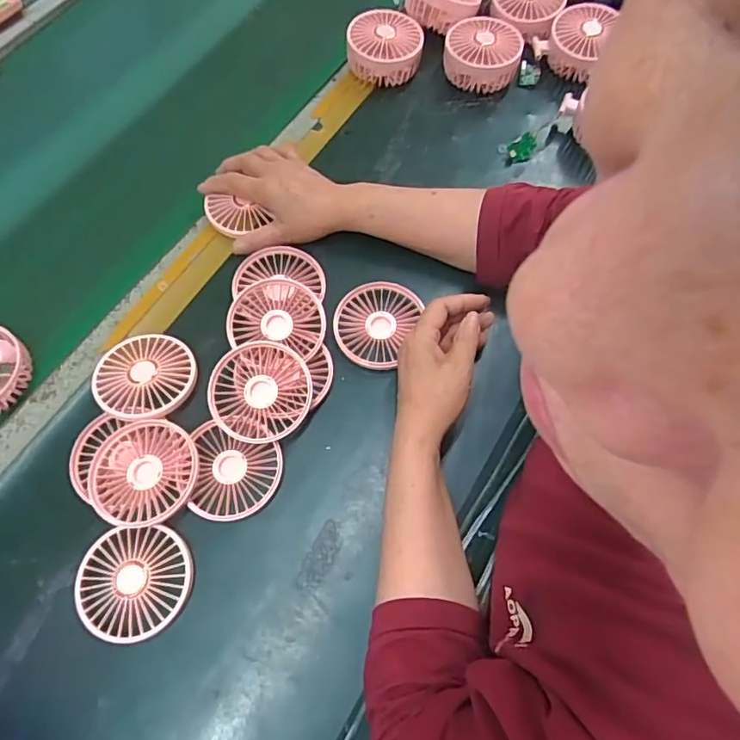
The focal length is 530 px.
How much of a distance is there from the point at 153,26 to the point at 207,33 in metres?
0.087

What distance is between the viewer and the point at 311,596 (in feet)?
1.381

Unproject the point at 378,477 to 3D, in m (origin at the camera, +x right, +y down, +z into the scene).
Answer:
(0.007, 0.093, 0.456)

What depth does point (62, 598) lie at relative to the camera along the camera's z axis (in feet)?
1.378

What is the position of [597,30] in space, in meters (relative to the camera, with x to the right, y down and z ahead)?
(0.262, -0.391, 0.606)

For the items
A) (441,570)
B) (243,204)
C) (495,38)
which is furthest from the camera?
(495,38)

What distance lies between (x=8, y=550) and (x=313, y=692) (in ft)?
0.904

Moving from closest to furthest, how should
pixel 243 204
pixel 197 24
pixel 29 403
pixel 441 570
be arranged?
pixel 441 570, pixel 29 403, pixel 243 204, pixel 197 24

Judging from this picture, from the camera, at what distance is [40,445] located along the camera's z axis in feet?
1.498

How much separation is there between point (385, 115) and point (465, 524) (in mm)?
469

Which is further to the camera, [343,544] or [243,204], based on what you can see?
[243,204]

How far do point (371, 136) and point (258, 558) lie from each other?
47.2 cm

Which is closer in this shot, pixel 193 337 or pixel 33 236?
pixel 193 337

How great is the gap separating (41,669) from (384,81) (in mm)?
667

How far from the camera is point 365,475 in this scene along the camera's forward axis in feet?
1.503

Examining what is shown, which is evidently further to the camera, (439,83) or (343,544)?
(439,83)

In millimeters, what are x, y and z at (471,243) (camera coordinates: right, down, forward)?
(98, -121, 506)

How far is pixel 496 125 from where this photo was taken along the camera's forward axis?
0.612 meters

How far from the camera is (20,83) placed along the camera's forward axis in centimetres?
69.4

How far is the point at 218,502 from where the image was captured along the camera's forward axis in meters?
0.443

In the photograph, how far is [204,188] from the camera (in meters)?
0.547

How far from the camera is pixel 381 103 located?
0.626 metres

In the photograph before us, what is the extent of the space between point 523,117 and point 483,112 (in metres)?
0.047
